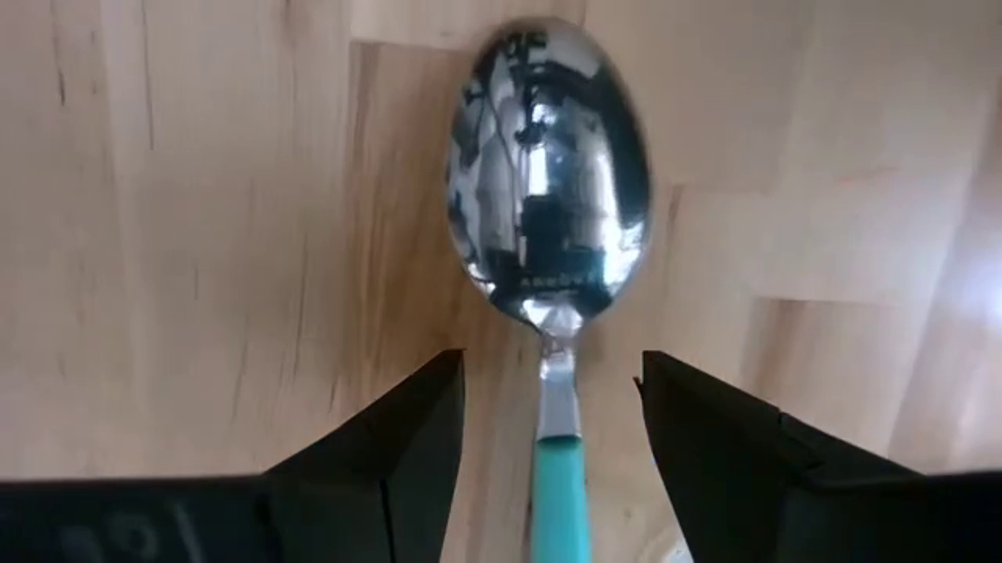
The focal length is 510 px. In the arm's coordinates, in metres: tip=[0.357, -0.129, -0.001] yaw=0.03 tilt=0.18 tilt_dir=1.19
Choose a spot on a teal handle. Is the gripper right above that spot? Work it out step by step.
Teal handle: at (559, 498)
Going straight down, the gripper lands at: (559, 366)
Offset right in the picture ≈ -0.002 m
Offset up in the picture ≈ -0.023 m
Picture right, in the arm's axes = (cos(yaw), sin(yaw)) = (cos(0.03), sin(0.03)) = (1.000, 0.030)
Picture up, in the arm's axes = (-sin(yaw), cos(yaw)) = (-0.030, 1.000)
Move = offset right * picture right + offset up * picture up = -0.002 * (1.000, 0.030) + (-0.023) * (-0.030, 1.000) = (-0.001, -0.023) m
New position = tip + move = (0.357, -0.129) + (-0.001, -0.023) = (0.356, -0.152) m
Length of the move = sqrt((-0.001)^2 + (-0.023)^2) = 0.023 m
Lined up (within 0.02 m)? 0.023 >= 0.02, so no
